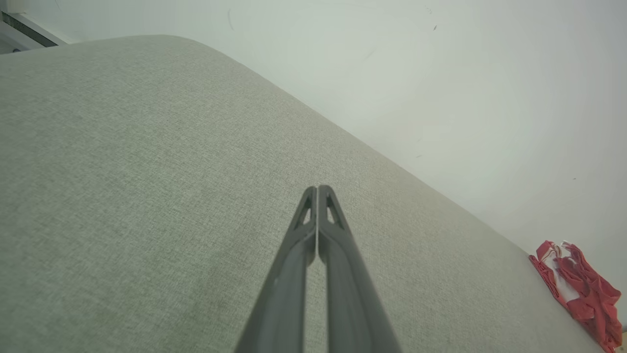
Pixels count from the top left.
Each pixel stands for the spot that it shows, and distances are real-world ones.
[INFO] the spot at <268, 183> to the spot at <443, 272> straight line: 9.4 inches.
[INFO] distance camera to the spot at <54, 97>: 7.6 inches.
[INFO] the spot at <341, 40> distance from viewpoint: 21.5 inches.
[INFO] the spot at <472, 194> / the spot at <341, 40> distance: 22.4 inches.
